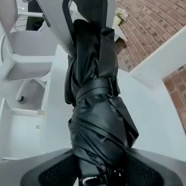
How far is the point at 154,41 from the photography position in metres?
0.71

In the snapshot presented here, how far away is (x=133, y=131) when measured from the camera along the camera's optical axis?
0.11 metres

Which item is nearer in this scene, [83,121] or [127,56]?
[83,121]

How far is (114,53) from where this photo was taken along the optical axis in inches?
5.36

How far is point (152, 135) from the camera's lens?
0.39m

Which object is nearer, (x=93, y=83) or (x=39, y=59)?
(x=93, y=83)

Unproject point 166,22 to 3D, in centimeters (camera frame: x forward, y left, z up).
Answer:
(61.5, -58.3, 58.4)

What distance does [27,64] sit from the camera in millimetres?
503

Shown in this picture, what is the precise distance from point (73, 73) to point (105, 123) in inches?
3.47

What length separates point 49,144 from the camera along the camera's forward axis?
209 mm

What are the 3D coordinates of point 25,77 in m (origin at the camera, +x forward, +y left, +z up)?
(0.627, 0.457, 0.106)

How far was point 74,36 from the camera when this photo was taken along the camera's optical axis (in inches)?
5.77

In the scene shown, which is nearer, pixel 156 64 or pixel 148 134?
pixel 148 134

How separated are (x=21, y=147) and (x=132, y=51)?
127.5cm

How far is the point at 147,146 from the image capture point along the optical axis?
1.126ft

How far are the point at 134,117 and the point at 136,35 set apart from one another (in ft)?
2.85

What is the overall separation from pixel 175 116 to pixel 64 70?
2.056 feet
